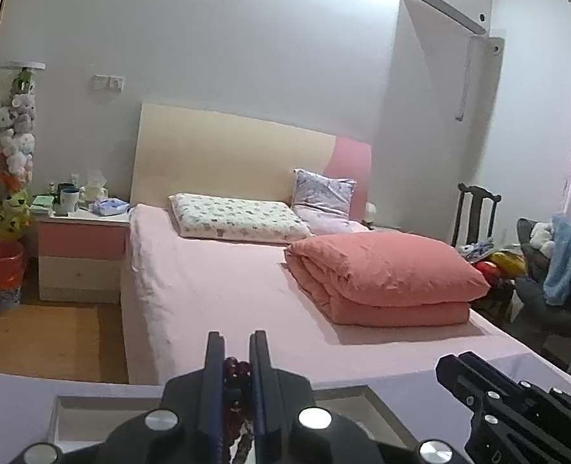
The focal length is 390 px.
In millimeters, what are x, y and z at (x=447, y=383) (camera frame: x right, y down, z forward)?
(93, 83, 196)

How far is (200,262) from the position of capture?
4.910 feet

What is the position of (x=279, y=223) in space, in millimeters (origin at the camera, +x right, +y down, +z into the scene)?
(-29, -44, 1917)

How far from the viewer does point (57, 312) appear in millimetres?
1601

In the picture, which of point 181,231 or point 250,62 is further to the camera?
point 250,62

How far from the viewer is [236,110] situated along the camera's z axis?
6.984 feet

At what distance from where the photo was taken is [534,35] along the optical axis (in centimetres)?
235.3

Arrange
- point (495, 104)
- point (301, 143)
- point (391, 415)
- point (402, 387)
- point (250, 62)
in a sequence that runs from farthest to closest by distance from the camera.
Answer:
point (495, 104) > point (301, 143) > point (250, 62) > point (402, 387) > point (391, 415)

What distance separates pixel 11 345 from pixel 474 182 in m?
3.322

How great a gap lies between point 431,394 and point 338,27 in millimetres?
2318

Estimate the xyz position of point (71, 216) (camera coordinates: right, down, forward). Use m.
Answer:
(-0.988, -0.082, 1.630)

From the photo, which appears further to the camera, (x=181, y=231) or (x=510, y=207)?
(x=510, y=207)

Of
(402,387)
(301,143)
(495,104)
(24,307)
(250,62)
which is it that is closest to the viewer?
(402,387)

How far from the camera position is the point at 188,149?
79.33 inches

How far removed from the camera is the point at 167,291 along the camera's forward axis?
1217 mm

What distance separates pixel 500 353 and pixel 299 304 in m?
0.797

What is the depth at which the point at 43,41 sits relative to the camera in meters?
1.572

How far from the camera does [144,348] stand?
104.0 centimetres

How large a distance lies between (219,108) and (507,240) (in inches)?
88.35

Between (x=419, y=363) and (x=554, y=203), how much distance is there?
198.5 centimetres

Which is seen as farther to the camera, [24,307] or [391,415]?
[24,307]

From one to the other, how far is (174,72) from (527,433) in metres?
2.144

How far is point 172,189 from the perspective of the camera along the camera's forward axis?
6.664 feet
